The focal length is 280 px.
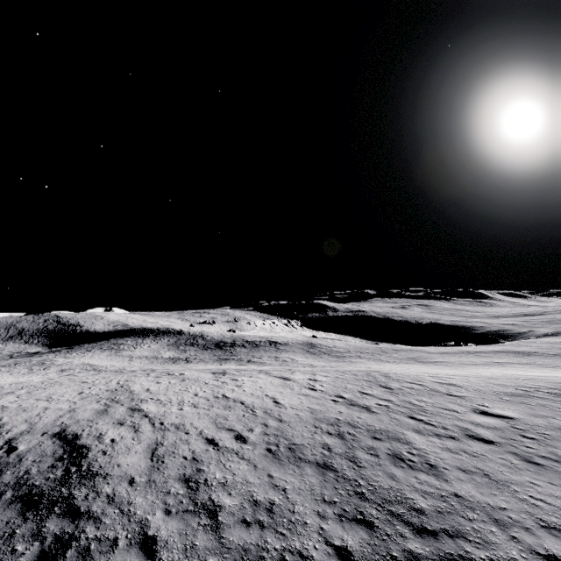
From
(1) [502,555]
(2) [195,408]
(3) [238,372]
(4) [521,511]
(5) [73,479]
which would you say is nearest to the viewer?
(1) [502,555]

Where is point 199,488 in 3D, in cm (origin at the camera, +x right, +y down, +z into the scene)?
(-222, 569, 766)

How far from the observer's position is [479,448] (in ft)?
31.7

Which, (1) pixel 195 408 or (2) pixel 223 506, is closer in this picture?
(2) pixel 223 506

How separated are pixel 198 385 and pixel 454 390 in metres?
15.4

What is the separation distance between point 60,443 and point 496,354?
196ft

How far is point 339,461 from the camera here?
8922 millimetres

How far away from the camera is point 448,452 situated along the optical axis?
9.38m

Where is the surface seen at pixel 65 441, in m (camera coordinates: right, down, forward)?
(-7.70, 5.75, 10.03)

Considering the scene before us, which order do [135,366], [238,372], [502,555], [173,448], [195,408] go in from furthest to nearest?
[135,366]
[238,372]
[195,408]
[173,448]
[502,555]

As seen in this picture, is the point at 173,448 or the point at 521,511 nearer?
the point at 521,511

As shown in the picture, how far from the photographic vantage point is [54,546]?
5930 millimetres

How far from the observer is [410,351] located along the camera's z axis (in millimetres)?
55750

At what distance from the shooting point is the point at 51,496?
734 centimetres

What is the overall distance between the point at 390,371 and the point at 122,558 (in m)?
25.0

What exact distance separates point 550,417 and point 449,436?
5613 millimetres

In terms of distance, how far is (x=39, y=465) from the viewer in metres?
8.63

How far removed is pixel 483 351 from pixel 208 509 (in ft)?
201

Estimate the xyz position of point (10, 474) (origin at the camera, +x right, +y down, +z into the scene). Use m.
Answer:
(-7.89, 5.67, 8.19)

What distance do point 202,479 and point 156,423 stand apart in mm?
4466

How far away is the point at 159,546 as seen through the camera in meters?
5.95

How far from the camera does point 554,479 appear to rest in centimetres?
798

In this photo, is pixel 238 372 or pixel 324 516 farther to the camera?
pixel 238 372
